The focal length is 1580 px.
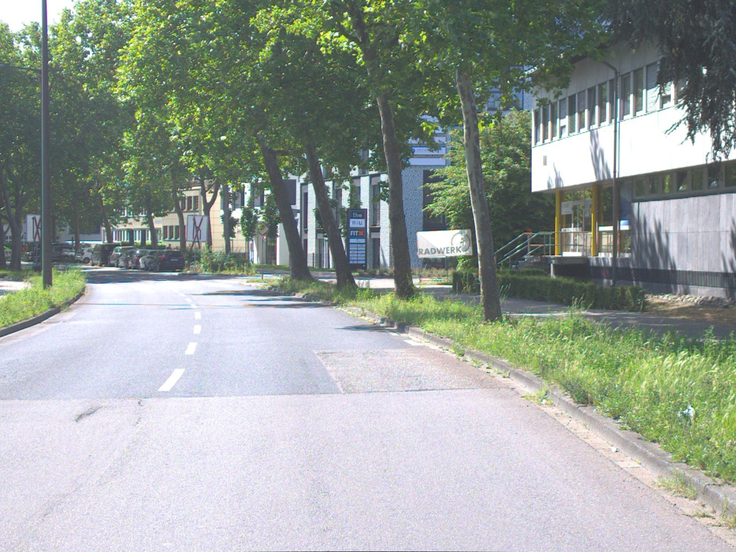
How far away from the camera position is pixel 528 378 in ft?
54.7

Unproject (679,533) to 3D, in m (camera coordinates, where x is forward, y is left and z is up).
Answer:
(8.18, -1.61, -1.32)

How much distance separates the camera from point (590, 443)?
38.3 feet

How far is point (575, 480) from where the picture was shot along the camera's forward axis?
9812 mm

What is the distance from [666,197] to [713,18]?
25217 millimetres

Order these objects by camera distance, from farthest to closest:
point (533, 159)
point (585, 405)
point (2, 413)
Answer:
point (533, 159) → point (2, 413) → point (585, 405)

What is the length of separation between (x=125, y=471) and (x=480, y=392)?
5.69m

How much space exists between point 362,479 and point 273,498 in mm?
856

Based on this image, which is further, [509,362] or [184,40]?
[184,40]

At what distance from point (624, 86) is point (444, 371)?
3832 centimetres

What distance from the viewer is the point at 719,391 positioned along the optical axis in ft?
41.8

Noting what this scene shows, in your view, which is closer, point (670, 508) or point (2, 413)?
point (670, 508)

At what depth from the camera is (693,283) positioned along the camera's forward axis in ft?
159

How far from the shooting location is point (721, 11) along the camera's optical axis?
25854 millimetres

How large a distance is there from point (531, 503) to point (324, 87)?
38.2m

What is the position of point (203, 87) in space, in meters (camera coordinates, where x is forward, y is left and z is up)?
(49.61, 5.17, 5.91)

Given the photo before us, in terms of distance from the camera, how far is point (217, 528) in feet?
27.5

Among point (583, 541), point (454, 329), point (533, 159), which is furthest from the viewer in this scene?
point (533, 159)

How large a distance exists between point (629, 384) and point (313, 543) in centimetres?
593

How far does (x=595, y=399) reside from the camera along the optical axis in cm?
1311

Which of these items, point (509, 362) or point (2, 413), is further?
point (509, 362)

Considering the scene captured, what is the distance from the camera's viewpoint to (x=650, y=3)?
26.3 m

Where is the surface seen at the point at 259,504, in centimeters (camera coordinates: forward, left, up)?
(903, 62, -130)
